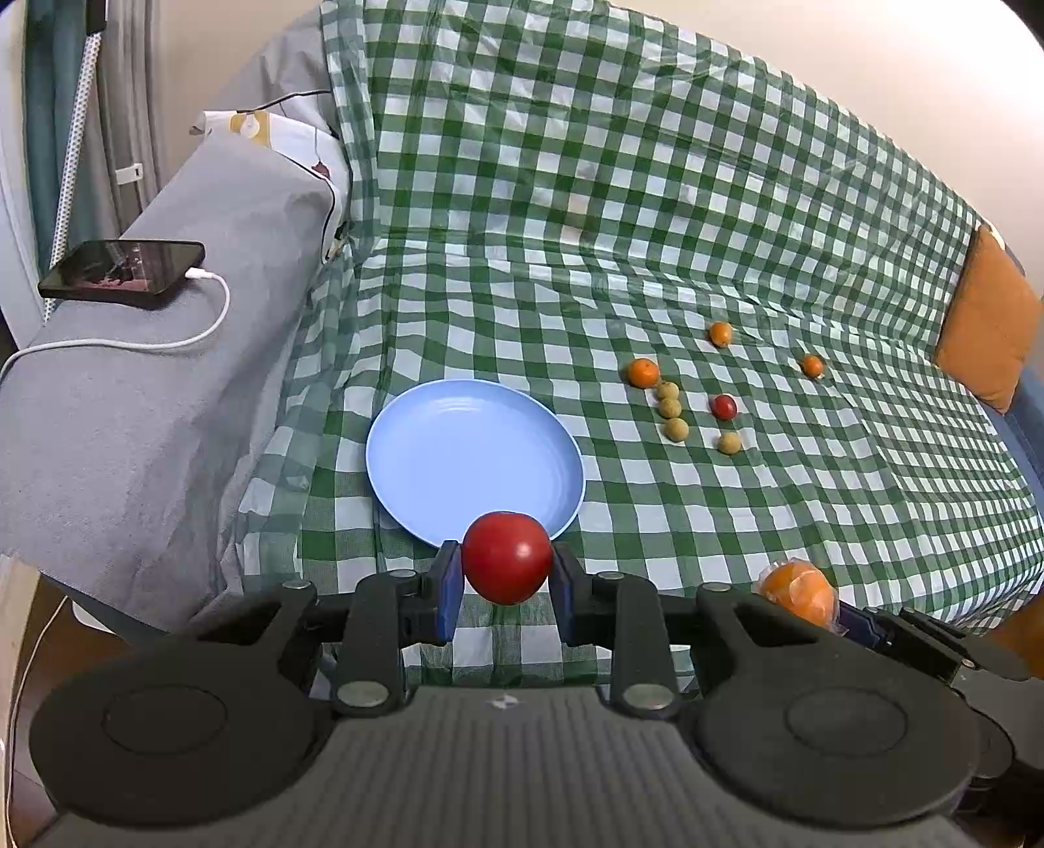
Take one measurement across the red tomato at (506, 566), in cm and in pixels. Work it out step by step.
True size ≈ 2.9 cm
Edges: (506, 512), (506, 605)
Size in the image = 605 - 512 = 93 px
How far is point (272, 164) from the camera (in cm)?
44.9
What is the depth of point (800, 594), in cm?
17.6
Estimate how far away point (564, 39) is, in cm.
53.5
